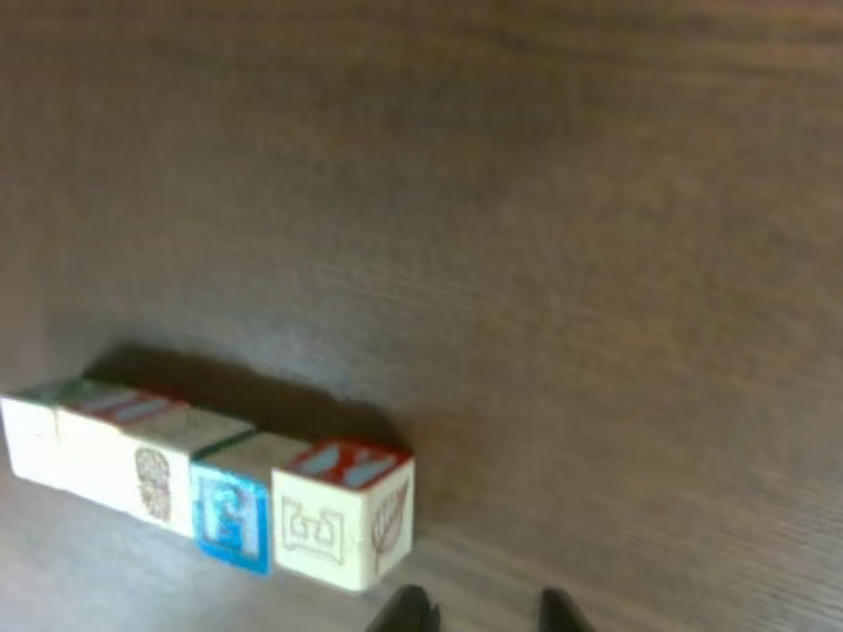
- If the cube at (32, 405) were pushed straight toward the K-and-pineapple block at (343, 491), which way would it move from the camera's view, right or left?
- right
- If a robot misplaced the K-and-pineapple block at (343, 491) onto the cube at (32, 405)'s location, which direction in the image fixes it, right or left?
- right
